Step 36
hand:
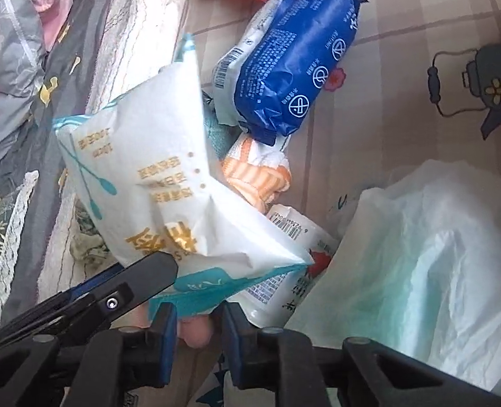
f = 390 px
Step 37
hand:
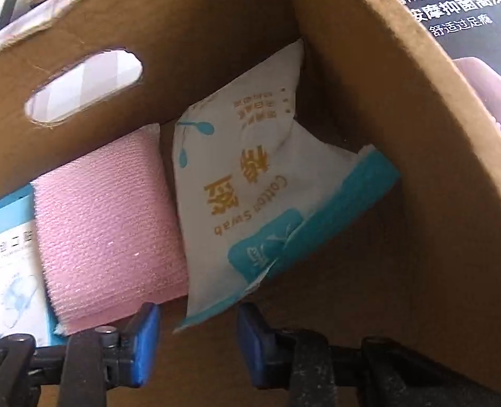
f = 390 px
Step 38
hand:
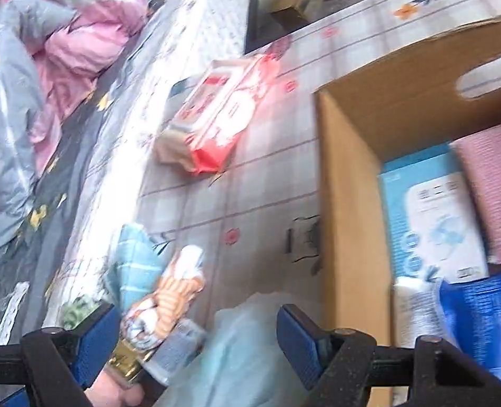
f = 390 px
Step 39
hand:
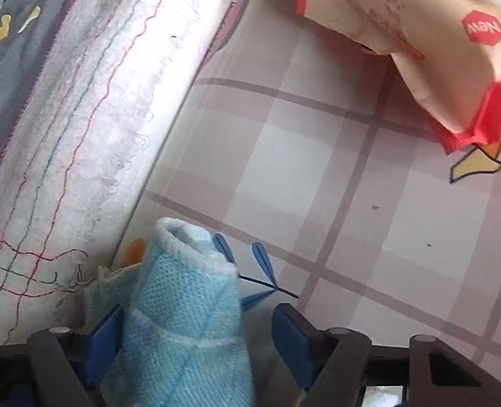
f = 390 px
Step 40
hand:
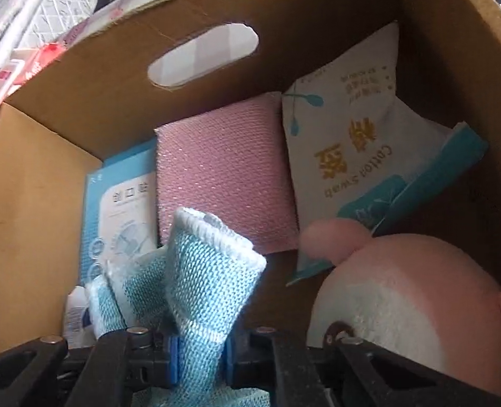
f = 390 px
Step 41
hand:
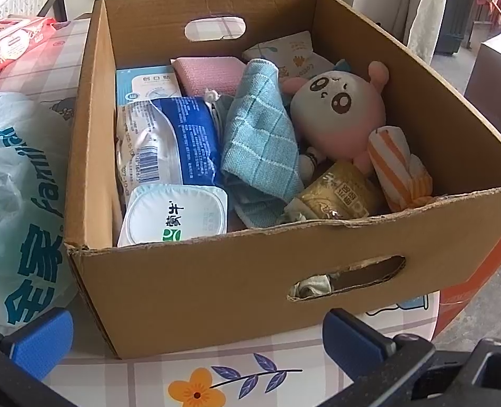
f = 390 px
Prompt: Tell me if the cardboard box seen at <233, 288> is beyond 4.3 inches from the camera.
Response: Yes.

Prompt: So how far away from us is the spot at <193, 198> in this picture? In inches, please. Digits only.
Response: 10

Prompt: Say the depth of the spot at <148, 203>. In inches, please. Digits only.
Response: 10

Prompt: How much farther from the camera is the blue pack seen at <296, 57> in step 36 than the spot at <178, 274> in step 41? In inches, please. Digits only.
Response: 3

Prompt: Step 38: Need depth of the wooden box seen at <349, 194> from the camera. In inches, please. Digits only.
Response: 10

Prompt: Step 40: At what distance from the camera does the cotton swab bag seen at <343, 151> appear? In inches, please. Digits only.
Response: 7

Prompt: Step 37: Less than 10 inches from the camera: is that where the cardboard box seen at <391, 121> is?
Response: Yes.

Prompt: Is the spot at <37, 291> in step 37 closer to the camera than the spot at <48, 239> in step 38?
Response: Yes.

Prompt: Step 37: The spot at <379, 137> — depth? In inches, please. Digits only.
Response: 6

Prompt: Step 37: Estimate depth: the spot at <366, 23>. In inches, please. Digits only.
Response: 5

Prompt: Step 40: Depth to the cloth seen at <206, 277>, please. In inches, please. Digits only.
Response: 5

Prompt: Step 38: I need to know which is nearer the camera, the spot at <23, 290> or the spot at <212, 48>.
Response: spot at <23, 290>

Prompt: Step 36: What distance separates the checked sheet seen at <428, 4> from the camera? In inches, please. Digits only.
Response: 9

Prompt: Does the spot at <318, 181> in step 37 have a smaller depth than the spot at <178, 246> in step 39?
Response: No.

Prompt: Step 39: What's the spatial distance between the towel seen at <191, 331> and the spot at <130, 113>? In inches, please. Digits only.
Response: 5

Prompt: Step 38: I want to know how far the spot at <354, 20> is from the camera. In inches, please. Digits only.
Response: 20

